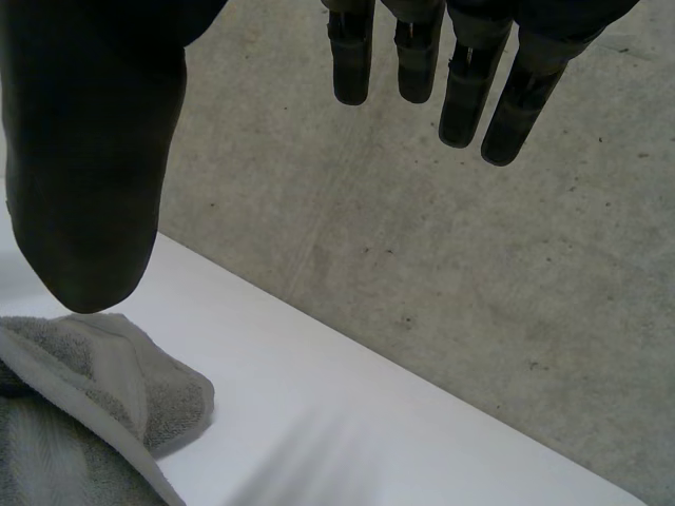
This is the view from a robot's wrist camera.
Q: The spot at pixel [230, 240] — depth? No need to be exact.
A: 79 centimetres
Q: The spot at pixel [565, 345] — depth? No need to be exact.
A: 62 centimetres
Q: Along the viewing direction, how far away is the spot at pixel [368, 130]? No need to be exact.
A: 69 centimetres
Q: What's the distance to the spot at pixel [361, 234] from the camera position? No need to be exact.
A: 71 centimetres
Q: Give me the depth of the spot at pixel [254, 211]. No need to be exact.
A: 77 centimetres
Q: distance from the spot at pixel [230, 240] to the spot at pixel [581, 373]? No need to be exact.
A: 63 centimetres
Q: Is the spot at pixel [473, 148] less than 130 centimetres away from where the picture was taken?
A: yes
